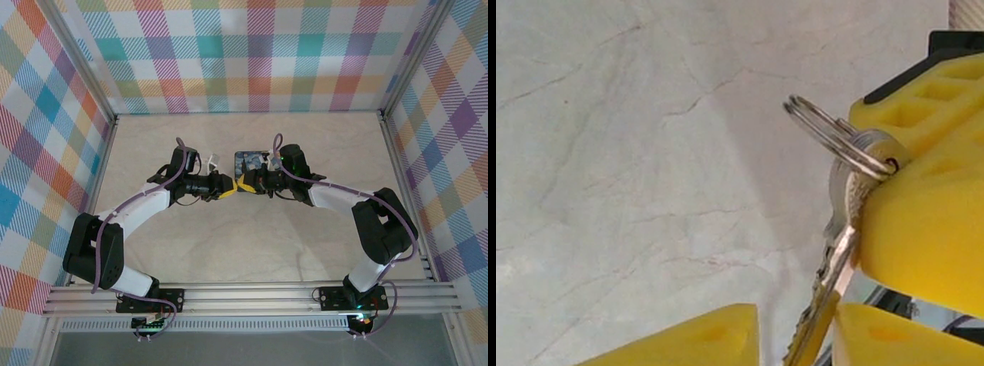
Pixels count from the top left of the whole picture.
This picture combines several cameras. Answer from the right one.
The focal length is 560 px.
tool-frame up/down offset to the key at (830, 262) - up: 1.2 centimetres
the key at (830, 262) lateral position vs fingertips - right: 0.6 centimetres
